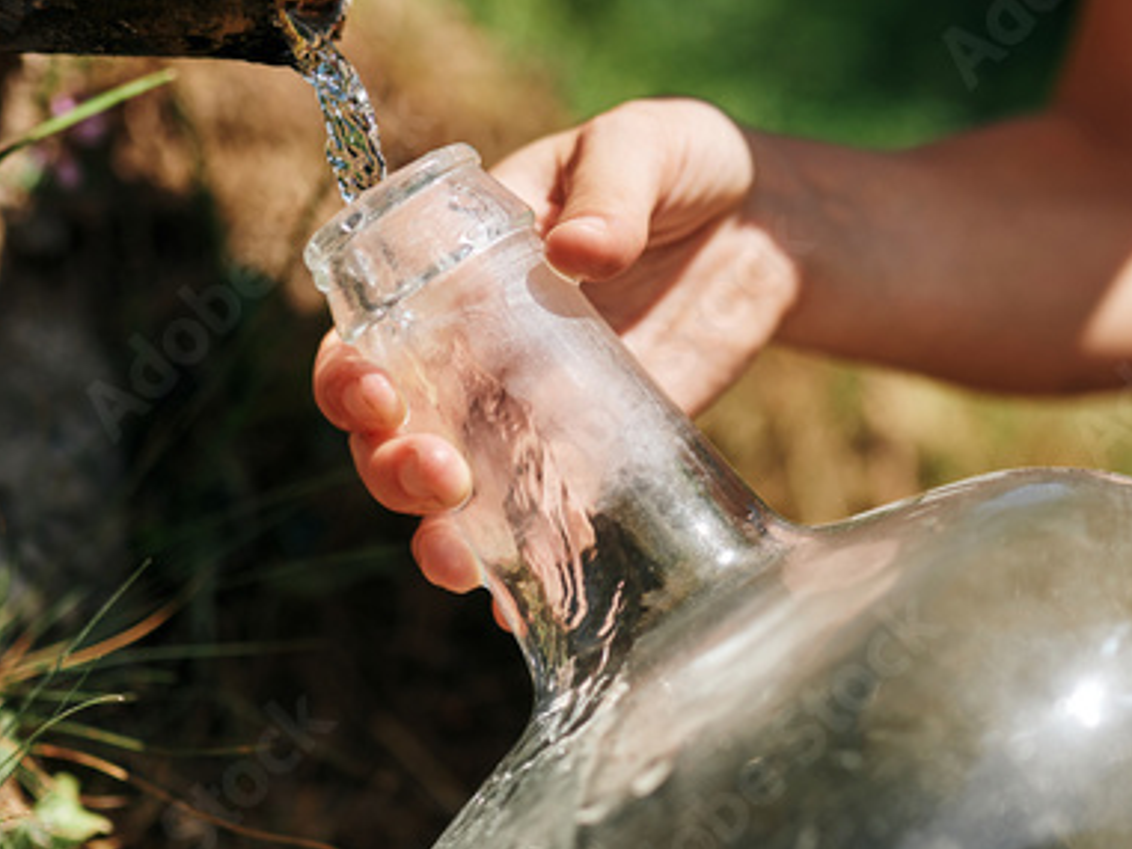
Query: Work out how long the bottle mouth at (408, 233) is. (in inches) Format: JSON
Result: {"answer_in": 2.2}
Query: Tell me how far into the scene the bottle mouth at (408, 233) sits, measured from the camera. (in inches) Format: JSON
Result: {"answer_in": 24.9}
